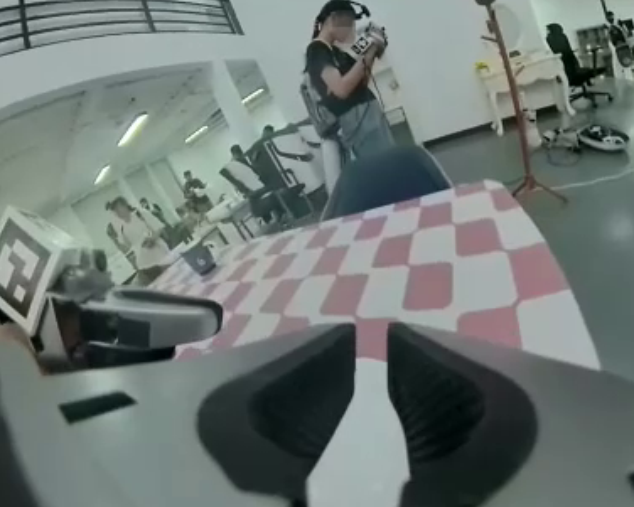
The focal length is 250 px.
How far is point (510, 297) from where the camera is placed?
0.229 metres

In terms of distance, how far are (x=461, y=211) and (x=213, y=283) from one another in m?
0.616

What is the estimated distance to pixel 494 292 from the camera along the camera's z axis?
246mm

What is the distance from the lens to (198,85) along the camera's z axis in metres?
3.729

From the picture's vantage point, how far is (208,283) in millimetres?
698

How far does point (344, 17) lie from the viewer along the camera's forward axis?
99.6cm

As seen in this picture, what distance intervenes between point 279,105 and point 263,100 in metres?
1.363

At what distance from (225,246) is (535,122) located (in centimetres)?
162.5

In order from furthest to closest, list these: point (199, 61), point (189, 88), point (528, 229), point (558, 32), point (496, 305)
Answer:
point (189, 88)
point (199, 61)
point (558, 32)
point (528, 229)
point (496, 305)

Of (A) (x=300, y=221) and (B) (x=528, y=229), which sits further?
(A) (x=300, y=221)

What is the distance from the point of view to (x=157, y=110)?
13.111ft

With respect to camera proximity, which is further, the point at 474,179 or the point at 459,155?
the point at 459,155

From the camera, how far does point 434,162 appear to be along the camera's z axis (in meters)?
0.593

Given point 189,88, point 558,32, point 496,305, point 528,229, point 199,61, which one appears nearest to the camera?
point 496,305

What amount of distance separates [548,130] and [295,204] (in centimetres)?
300.2

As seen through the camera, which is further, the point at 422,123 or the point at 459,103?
the point at 422,123

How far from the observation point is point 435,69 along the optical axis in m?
2.425

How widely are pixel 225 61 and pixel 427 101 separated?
9.675 feet

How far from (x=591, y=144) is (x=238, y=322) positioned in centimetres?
259.0

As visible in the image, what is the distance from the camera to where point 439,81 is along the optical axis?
2.496 metres

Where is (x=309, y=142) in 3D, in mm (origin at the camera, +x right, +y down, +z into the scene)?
(-138, -1466, 3202)

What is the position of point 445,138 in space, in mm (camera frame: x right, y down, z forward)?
(1744, -1542, 2935)

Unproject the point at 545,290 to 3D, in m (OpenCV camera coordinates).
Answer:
(0.233, 0.051, 0.205)
